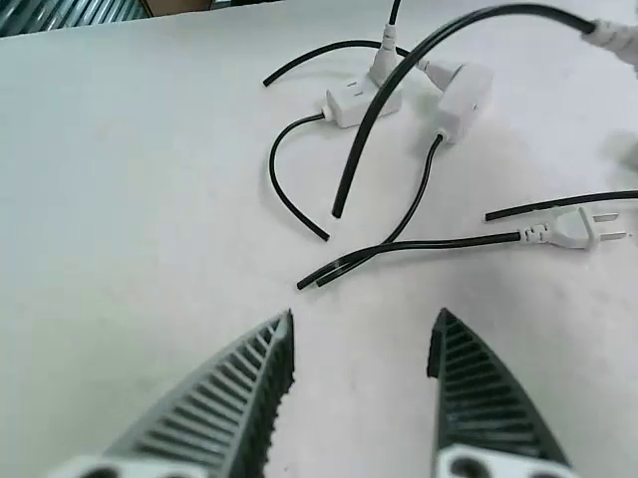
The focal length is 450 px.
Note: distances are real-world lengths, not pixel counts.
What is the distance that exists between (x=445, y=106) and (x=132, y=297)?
0.224m

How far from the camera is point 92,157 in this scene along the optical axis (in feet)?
1.118

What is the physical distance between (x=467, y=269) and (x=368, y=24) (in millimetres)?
242

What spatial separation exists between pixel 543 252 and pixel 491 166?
6.6 centimetres

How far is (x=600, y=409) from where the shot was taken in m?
0.204

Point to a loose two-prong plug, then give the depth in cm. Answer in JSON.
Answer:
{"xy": [577, 231], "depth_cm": 24.3}

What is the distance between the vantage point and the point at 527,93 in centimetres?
31.6

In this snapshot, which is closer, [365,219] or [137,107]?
[365,219]

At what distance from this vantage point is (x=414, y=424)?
0.695 ft

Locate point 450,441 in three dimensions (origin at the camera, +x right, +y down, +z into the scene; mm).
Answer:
(24, 37, 82)

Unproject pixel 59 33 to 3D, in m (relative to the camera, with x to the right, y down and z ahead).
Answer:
(-0.256, -0.202, 0.443)

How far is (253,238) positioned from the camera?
0.924 feet

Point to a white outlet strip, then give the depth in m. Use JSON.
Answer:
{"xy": [463, 92], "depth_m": 0.284}

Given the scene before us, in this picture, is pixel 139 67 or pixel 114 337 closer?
pixel 114 337

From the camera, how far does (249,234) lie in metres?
0.283

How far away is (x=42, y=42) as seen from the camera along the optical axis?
43.9cm

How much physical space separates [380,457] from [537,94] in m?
0.259

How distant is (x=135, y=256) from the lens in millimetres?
287

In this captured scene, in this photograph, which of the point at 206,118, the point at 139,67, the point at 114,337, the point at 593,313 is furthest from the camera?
the point at 139,67
